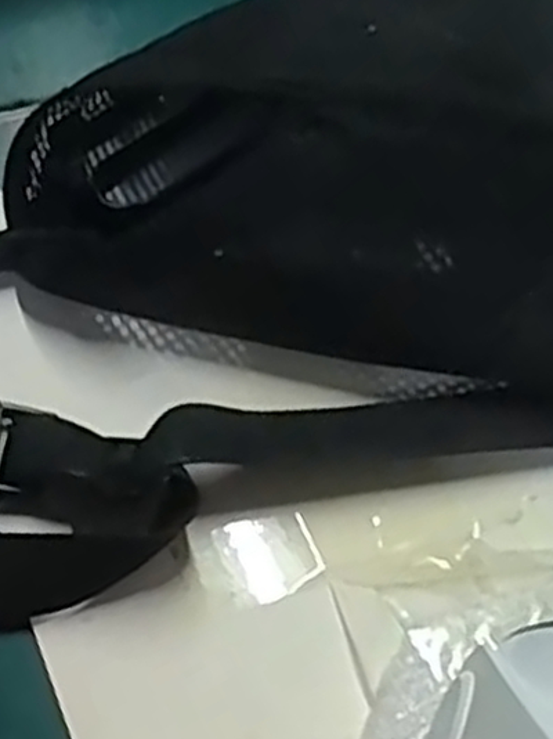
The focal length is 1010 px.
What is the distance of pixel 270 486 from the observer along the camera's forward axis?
0.30 m

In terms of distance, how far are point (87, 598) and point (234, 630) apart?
42 millimetres

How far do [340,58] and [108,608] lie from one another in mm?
178

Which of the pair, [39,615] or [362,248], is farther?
[362,248]

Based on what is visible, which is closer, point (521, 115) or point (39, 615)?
point (39, 615)

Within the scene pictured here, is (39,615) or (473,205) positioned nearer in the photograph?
(39,615)

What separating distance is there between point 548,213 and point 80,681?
0.19 m

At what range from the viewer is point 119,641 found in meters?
0.28

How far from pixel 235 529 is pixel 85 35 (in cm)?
22.6

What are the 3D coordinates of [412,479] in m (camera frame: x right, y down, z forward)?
(0.040, 0.033, 0.309)

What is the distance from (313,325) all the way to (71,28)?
6.98 inches

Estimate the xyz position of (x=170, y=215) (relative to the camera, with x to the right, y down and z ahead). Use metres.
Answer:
(-0.033, -0.047, 0.307)

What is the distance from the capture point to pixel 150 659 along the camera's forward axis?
0.902 ft

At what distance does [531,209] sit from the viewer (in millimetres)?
312

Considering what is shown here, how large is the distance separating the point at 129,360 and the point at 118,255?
35 mm

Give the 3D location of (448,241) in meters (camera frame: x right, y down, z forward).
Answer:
(0.050, -0.038, 0.313)

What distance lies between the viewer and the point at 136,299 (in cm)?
32.4

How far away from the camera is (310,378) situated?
327mm

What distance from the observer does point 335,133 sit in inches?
12.08

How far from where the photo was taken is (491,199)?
0.31m

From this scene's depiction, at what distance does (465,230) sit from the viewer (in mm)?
312
